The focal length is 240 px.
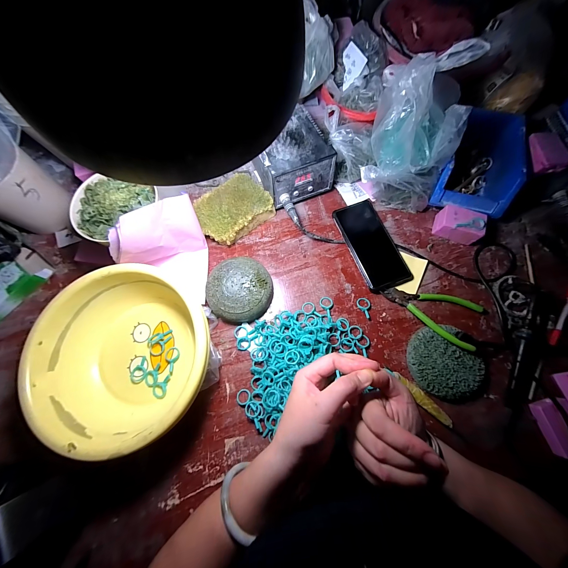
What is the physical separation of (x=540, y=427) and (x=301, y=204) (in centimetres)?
50.9

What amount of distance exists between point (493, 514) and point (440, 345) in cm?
18.5

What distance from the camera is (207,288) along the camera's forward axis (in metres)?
0.38

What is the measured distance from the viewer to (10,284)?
377 mm

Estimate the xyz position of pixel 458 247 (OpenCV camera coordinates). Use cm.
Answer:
(31.4, -6.5, 42.9)

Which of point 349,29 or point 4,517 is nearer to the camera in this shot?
point 4,517

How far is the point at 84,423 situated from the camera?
304mm

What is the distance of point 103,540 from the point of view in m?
0.30

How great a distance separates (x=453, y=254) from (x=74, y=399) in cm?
63.0

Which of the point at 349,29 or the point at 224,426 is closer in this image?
the point at 224,426

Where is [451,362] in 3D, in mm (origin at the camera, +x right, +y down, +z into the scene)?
(246, 115, 351)

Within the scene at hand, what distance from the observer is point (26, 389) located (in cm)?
28.8

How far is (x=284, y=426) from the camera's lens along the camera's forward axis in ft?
0.77

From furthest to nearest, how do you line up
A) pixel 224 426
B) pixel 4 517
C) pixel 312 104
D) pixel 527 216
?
pixel 312 104 → pixel 527 216 → pixel 224 426 → pixel 4 517

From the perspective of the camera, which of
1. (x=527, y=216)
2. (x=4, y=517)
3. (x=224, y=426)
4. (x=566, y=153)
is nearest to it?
(x=4, y=517)

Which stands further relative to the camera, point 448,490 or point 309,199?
point 309,199

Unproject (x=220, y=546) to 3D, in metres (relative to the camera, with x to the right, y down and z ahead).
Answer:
(-0.058, 0.239, 0.217)

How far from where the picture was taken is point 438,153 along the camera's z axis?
1.231ft

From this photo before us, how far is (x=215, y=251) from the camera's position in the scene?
431 millimetres

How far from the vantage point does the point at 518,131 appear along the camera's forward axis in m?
0.41

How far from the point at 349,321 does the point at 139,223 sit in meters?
0.33

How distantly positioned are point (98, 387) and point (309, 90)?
578mm

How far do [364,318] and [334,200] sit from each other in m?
0.23
